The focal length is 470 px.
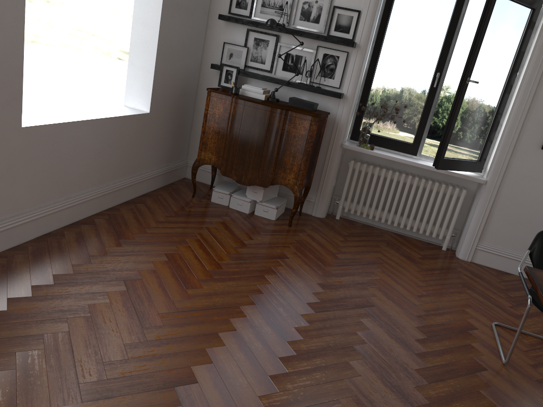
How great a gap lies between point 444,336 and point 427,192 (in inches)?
83.4

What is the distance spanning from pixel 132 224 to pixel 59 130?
1048 millimetres

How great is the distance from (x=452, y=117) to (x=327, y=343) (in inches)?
106

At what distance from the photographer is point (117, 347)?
2.62m

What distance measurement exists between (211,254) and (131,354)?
4.92ft

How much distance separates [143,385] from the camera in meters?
2.39

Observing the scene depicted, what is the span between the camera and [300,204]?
5.39 m

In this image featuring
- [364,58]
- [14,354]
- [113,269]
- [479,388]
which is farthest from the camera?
[364,58]

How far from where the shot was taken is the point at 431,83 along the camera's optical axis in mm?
5042

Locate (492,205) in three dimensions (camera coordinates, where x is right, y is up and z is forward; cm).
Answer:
(232, 9, 494)

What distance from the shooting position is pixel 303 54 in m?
5.08

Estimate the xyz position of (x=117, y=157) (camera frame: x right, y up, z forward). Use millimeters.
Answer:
(-1440, 525, 4396)

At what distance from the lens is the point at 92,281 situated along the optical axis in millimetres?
3210

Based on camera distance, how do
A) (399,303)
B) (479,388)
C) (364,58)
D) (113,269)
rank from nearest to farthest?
1. (479,388)
2. (113,269)
3. (399,303)
4. (364,58)

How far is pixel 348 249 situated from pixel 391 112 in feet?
5.51

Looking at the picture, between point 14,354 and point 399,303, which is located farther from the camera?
point 399,303

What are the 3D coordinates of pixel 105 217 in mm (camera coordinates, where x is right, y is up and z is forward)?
(-1504, -34, 4254)

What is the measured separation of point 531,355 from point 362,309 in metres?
1.27

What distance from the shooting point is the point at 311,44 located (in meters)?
5.06

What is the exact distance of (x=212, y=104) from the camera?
488cm

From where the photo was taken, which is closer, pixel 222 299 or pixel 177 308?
pixel 177 308

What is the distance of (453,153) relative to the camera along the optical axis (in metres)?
4.79
